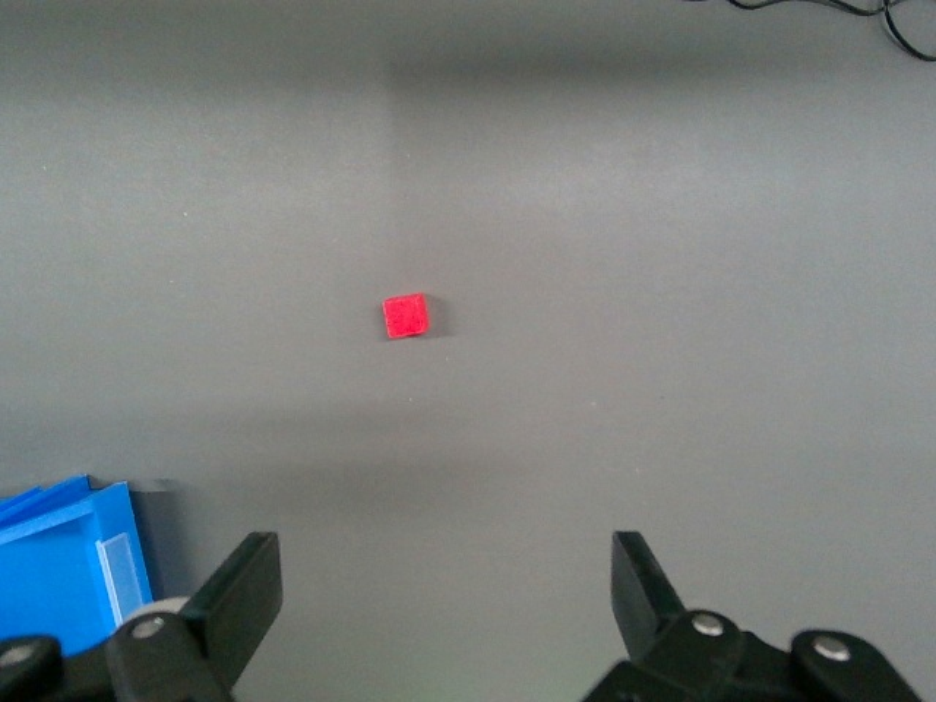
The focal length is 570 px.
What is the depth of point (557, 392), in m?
0.584
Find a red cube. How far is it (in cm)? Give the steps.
Location: (404, 313)
Endpoints: (385, 320), (428, 312)
Apparent size = sqrt((428 - 385)^2 + (320 - 312)^2) = 44 px
Physical size ≈ 4.3 cm
Distance = focal length * physical size / apparent size = 570 * 4.3 / 44 = 55.7 cm
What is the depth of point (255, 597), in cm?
13.5
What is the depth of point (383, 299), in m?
0.575
